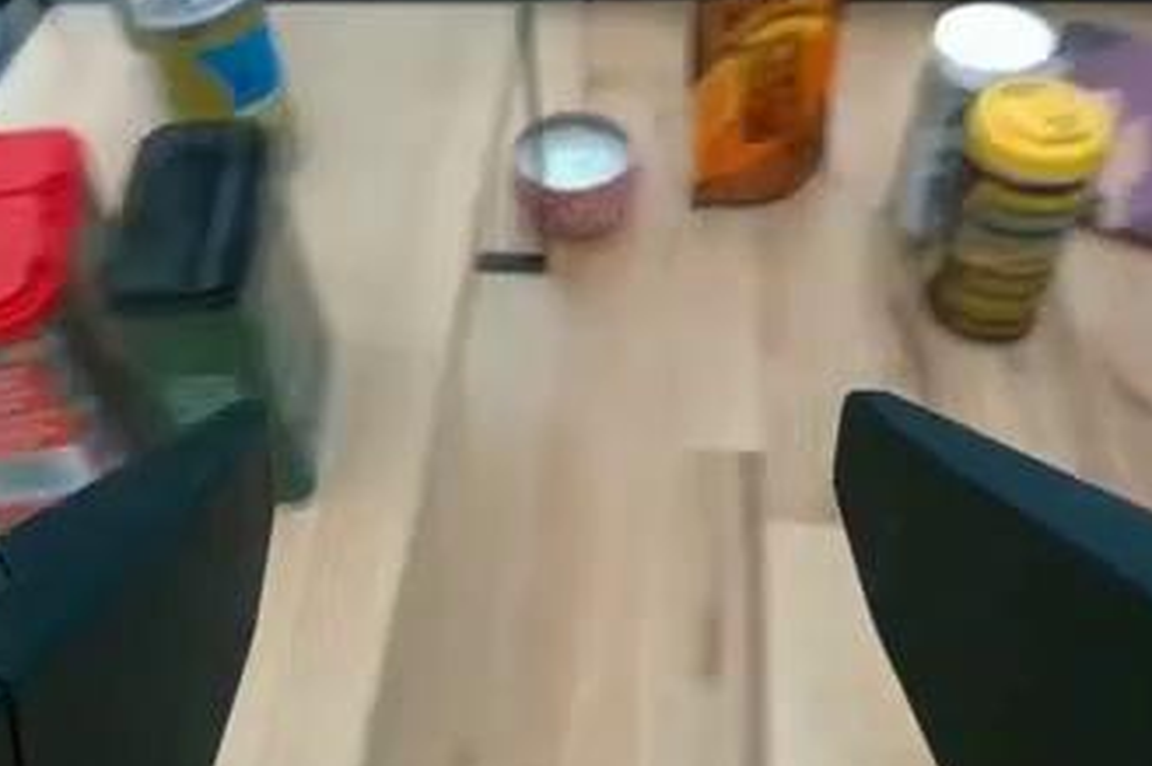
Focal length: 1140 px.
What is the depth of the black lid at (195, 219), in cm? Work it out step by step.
True size ≈ 3.1 cm
Endpoints: (123, 205), (257, 232)
Size in pixels = √((257 - 123)² + (232 - 205)²) = 137 px
Distance from the camera = focal length × true size / size in pixels = 1140 × 3.1 / 137 = 25.8 cm
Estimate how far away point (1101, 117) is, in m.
0.417
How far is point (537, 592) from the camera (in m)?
0.424
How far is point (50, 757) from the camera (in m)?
0.061
